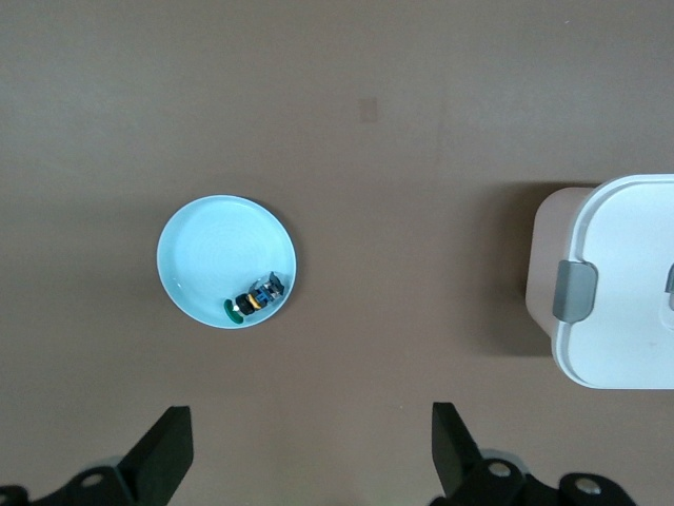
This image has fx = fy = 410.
Prompt: What does the arm have to do, in the gripper's frame, to bring its fingertips to the blue plate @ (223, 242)?
Response: Left: 0.149 m, up: 0.048 m, forward: 0.395 m.

